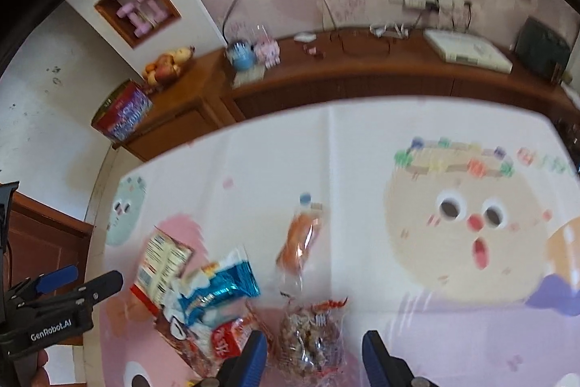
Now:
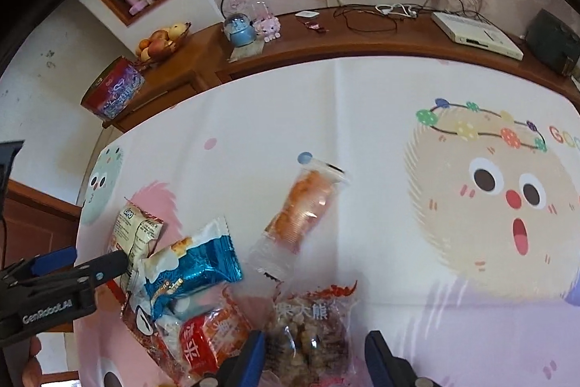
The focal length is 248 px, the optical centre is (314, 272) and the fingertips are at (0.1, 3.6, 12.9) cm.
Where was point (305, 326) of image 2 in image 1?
[311, 331]
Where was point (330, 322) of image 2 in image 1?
[328, 328]
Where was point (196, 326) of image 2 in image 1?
[225, 329]
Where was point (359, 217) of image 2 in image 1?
[347, 245]
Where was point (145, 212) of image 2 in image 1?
[175, 239]
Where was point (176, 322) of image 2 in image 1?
[206, 328]
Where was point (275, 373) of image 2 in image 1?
[289, 366]
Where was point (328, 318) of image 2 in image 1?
[326, 324]
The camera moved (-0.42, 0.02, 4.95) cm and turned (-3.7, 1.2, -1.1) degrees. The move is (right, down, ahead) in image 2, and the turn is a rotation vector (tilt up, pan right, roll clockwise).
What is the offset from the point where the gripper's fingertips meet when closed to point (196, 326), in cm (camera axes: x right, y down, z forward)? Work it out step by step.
Match in image 1: (225, 329)
Lens distortion: too large to triangulate
Estimated depth ≈ 12.3 cm
Right of the camera ≈ -6.5 cm
Down from the camera ≈ 3.0 cm
Offset = (right, down, depth) - fingertips = (-6.5, 3.0, 12.3) - (0.1, 3.6, 12.9) = (-6.6, -0.6, -0.6) cm
Between the fingers? no
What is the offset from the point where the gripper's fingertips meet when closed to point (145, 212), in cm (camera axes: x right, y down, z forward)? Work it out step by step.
Match in image 1: (175, 239)
Lens distortion: too large to triangulate
Estimated depth ≈ 17.0 cm
Right of the camera ≈ -14.3 cm
Down from the camera ≈ -5.1 cm
Offset = (right, down, depth) - fingertips = (-14.3, -5.1, 17.0) - (0.1, 3.6, 12.9) = (-14.4, -8.7, 4.1) cm
Between the fingers? no
